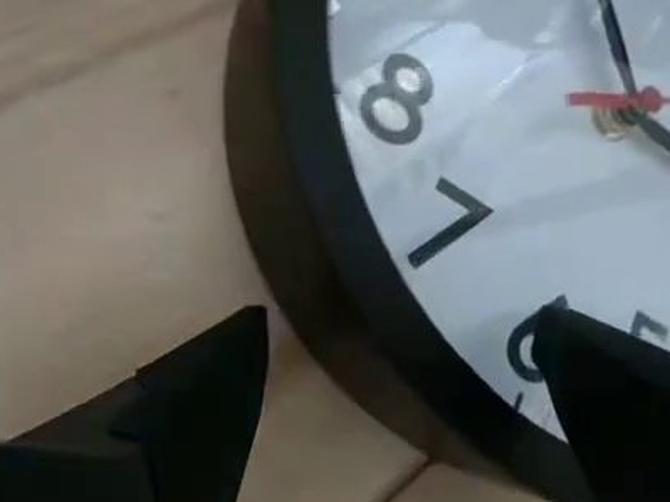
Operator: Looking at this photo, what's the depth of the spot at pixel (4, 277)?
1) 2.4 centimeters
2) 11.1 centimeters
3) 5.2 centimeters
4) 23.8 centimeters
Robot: 2
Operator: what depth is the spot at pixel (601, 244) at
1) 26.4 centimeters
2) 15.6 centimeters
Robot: 2
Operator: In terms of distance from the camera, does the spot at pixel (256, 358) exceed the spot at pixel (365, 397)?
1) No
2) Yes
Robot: 1
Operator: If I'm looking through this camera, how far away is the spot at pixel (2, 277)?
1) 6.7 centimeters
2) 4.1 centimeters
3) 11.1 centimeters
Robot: 3
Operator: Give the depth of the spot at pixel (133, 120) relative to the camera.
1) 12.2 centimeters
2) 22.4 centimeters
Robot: 1
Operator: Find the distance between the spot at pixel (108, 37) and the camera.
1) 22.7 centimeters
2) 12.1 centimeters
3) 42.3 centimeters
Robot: 2
